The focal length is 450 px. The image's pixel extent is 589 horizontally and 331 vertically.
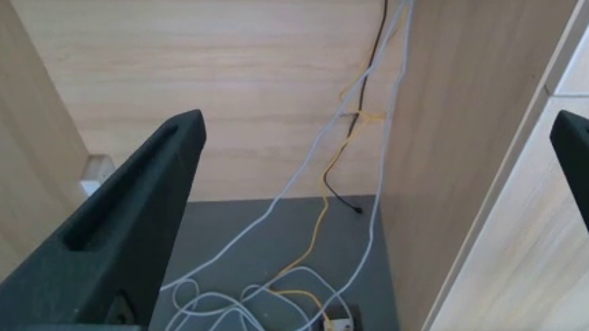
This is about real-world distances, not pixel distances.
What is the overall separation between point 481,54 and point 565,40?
7.37 inches

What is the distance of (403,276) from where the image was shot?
1025 mm

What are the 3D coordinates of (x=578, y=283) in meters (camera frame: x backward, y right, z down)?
(-0.688, 0.451, 0.189)

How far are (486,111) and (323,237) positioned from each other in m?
0.767

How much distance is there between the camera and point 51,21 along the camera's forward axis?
2.998 ft

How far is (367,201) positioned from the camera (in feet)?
4.231

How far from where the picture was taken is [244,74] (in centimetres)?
99.6

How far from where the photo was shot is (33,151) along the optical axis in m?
0.953

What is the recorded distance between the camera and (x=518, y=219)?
544 millimetres

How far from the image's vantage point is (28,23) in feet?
3.013

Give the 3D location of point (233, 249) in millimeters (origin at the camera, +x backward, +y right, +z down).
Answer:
(-1236, -150, 219)

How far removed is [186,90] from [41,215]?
0.372 meters

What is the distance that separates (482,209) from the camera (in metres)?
0.558

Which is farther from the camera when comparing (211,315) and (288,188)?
(288,188)

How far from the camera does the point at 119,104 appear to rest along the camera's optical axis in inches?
42.13

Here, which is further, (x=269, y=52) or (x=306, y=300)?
(x=306, y=300)

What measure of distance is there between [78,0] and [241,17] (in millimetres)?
291

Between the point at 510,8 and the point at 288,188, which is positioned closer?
the point at 510,8

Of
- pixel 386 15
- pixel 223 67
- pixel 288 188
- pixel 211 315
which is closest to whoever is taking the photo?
pixel 386 15

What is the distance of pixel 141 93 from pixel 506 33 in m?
0.797

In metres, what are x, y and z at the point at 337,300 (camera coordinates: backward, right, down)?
(-1.135, 0.111, 0.329)

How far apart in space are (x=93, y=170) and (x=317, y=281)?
1.959ft

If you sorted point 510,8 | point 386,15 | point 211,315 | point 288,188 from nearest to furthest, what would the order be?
point 510,8 < point 386,15 < point 211,315 < point 288,188
